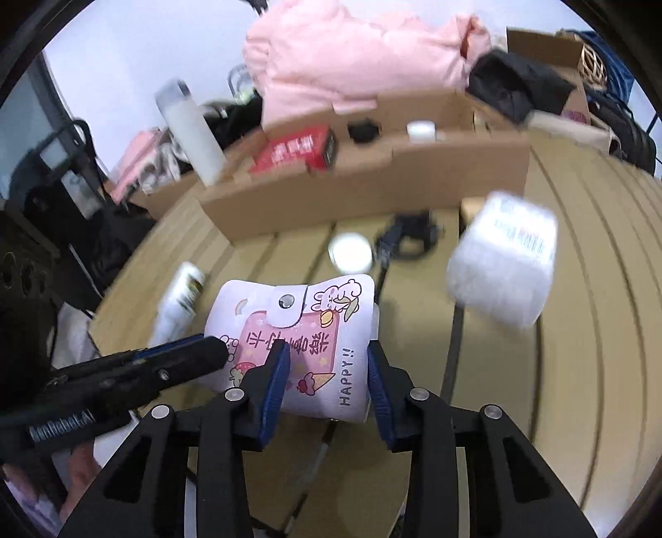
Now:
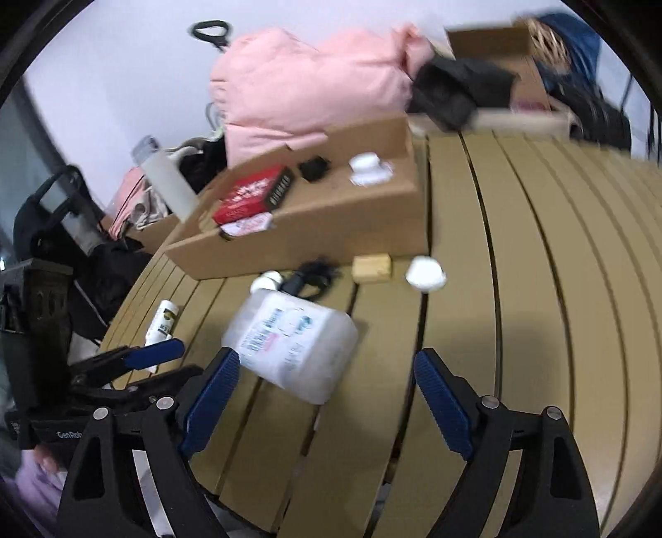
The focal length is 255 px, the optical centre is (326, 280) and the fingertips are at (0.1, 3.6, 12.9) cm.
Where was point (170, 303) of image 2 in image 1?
[195, 269]
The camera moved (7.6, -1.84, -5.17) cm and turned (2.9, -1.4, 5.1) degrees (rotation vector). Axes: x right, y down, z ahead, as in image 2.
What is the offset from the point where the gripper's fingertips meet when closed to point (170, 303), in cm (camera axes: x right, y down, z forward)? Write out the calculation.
Match in image 1: (195, 269)
Lens distortion: too large to triangulate
Depth ≈ 28.5 cm
Right of the camera ≈ -20.2 cm
Down from the camera ≈ 3.0 cm
From the fingertips = (right, down, depth) - fingertips = (-20.2, 3.0, 28.5) - (0.1, 3.6, 12.9) = (-20.3, -0.6, 15.6) cm
Between the fingers? no
